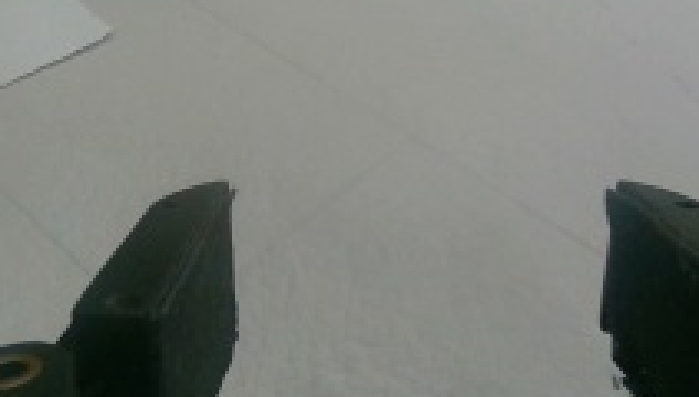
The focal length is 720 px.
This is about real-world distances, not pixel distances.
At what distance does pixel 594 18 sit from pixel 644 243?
190 mm

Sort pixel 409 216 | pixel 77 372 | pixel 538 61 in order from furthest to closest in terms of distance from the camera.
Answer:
1. pixel 538 61
2. pixel 409 216
3. pixel 77 372

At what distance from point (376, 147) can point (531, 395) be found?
0.082m

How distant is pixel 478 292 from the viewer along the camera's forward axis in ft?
0.561

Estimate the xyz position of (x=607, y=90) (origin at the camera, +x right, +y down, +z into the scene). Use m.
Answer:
(0.082, -0.034, 0.228)

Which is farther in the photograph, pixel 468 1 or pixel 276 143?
pixel 468 1

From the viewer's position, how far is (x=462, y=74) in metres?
0.229

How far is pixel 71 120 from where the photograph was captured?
203 mm

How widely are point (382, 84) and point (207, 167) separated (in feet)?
0.205

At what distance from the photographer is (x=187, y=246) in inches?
3.27

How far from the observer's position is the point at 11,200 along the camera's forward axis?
182 millimetres

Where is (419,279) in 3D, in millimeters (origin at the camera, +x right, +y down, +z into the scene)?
(17, 19, 173)

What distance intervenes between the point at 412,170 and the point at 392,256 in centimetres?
3.1

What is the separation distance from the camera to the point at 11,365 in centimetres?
6.9

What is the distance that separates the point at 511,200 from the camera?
192mm

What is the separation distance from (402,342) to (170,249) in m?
0.089

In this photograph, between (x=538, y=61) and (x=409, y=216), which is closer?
(x=409, y=216)

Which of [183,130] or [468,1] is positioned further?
[468,1]

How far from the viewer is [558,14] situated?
0.256 m

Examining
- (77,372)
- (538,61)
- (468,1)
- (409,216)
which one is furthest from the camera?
(468,1)

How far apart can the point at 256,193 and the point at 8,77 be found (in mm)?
88

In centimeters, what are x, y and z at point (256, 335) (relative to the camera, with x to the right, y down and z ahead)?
(-2.0, 3.0, 16.0)

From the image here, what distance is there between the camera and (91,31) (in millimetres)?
231
